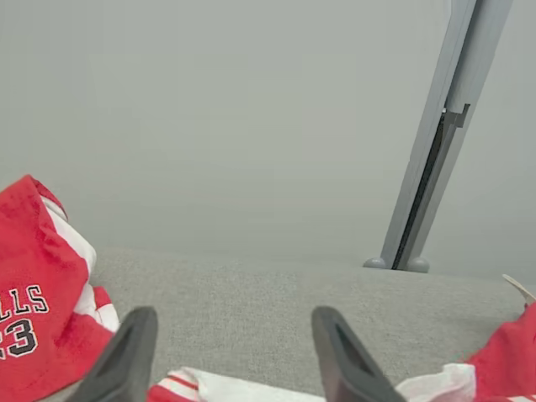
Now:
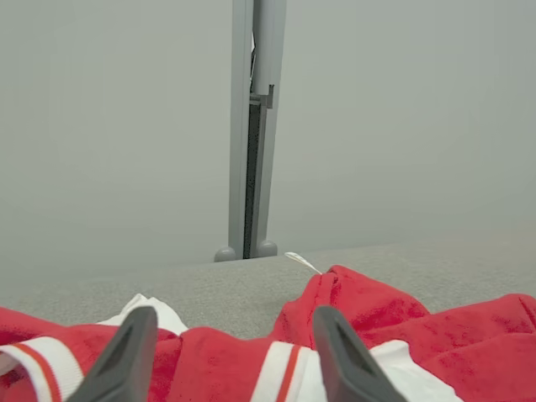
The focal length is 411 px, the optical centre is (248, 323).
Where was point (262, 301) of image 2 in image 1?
[454, 316]
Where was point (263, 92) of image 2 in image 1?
[456, 110]
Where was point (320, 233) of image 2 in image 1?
[475, 260]
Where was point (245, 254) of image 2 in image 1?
[395, 267]
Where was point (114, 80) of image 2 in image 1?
[319, 82]
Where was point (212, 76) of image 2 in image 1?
[411, 90]
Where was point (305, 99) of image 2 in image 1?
[497, 124]
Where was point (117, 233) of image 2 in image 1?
[281, 223]
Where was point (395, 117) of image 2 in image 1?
out of view
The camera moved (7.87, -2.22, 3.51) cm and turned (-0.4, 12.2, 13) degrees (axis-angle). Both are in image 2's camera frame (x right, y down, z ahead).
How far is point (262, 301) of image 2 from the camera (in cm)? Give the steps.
Same point in image 1: (454, 316)
Lens distortion: small
Corrected for the turn = (454, 316) rotated by (0.4, -12.2, -13) degrees = (348, 281)
Disparity in x = 348 - 262 = 86 px
Pixels from centre = 348 - 248 = 100 px
Depth = (focal length * move right - pixels from centre * move ahead) / disparity = (411 * 7.87 - 100 * 3.51) / 86 = (3234.57 - 351) / 86 = 2883.57 / 86 = 33.5 cm
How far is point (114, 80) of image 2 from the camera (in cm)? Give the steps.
Same point in image 1: (319, 82)
Lens distortion: too large to triangulate
Estimated depth ~ 54.2 cm
